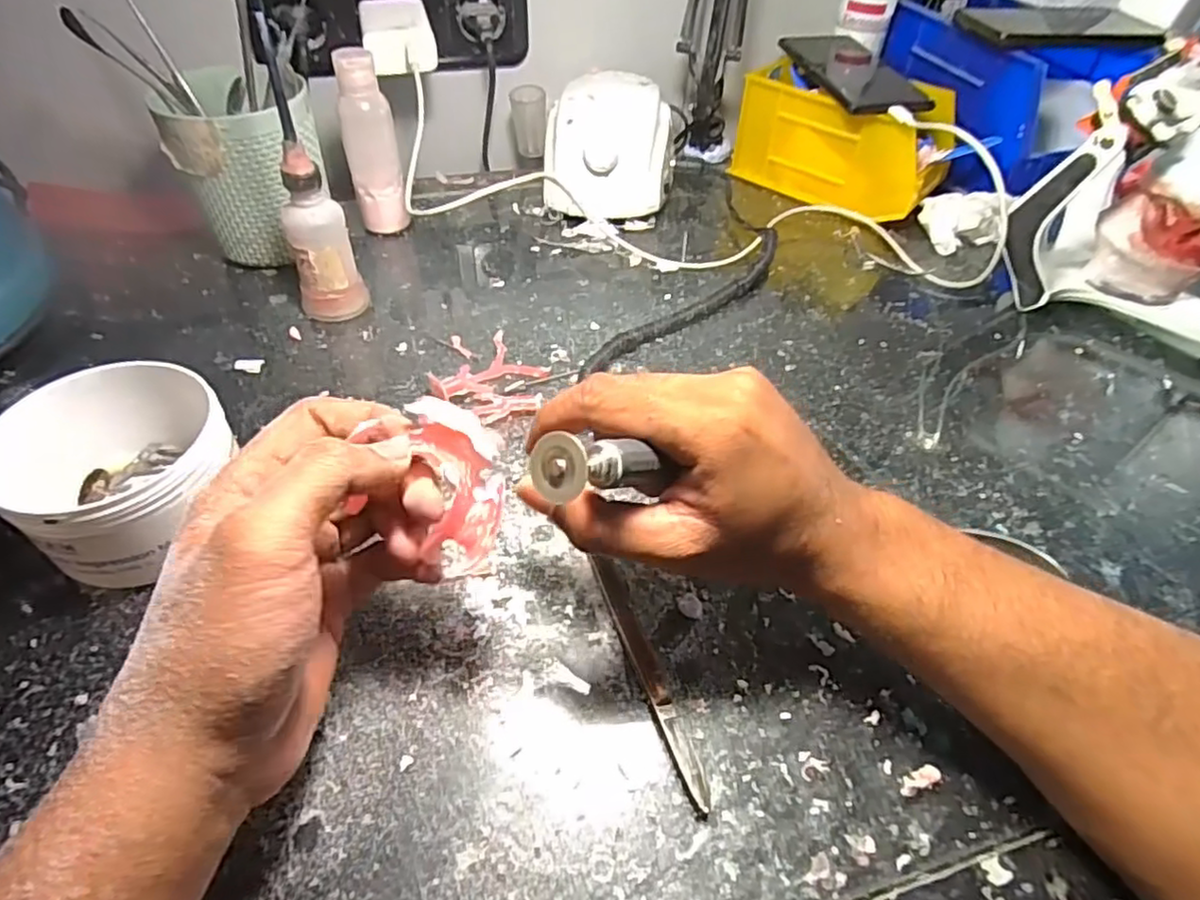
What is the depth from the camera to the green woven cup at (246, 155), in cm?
46.1
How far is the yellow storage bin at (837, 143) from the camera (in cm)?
58.4
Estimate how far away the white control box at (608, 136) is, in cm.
56.1
